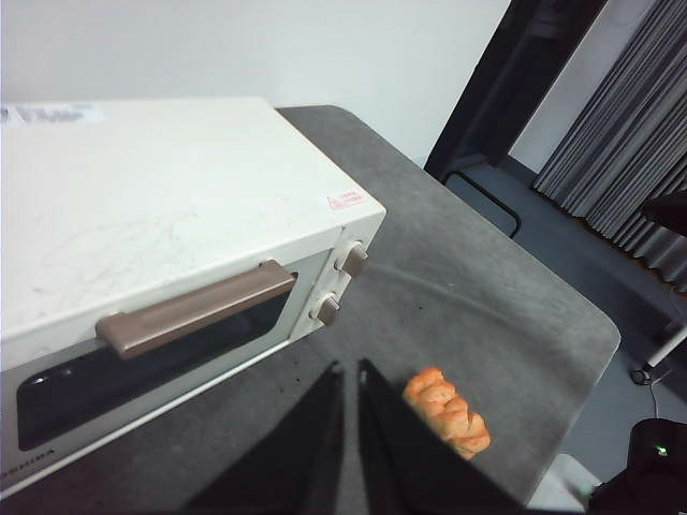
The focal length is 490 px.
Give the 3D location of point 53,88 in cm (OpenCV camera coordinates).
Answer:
(-39.1, -22.2, 64.1)

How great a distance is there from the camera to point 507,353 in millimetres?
725

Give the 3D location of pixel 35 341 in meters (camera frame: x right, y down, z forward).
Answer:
(-0.165, 0.044, 0.257)

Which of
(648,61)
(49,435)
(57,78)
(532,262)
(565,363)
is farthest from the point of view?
(648,61)

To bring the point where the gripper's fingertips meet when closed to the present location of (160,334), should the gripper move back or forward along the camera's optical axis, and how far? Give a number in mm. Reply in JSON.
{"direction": "forward", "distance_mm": 163}

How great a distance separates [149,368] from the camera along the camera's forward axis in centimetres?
36.8

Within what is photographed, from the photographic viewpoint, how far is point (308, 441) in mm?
82

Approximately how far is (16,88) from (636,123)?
135.06 inches

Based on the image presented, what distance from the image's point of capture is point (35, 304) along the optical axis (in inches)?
10.08

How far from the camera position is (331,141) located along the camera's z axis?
1033mm

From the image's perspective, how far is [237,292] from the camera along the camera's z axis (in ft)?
1.094

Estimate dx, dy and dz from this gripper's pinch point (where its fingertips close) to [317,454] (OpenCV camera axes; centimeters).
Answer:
(-0.7, 0.2, -4.4)

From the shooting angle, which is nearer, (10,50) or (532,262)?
(10,50)

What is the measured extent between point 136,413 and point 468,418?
0.333 metres

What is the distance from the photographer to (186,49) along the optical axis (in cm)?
74.5

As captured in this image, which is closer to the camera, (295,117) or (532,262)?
(532,262)

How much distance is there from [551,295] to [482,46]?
94.6cm

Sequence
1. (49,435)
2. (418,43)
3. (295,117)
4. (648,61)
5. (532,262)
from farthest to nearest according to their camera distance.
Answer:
1. (648,61)
2. (418,43)
3. (295,117)
4. (532,262)
5. (49,435)

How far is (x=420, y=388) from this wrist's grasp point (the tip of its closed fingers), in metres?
0.459

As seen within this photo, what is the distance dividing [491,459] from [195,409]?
1.106ft

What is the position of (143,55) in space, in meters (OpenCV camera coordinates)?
(-0.297, -0.289, 0.699)

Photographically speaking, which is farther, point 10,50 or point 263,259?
point 10,50

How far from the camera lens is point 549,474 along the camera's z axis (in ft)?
1.910

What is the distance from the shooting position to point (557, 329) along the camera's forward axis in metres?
0.826

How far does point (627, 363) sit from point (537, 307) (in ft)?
6.375

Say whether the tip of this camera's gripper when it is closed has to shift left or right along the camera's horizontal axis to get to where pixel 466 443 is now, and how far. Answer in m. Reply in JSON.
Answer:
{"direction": "right", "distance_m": 0.120}
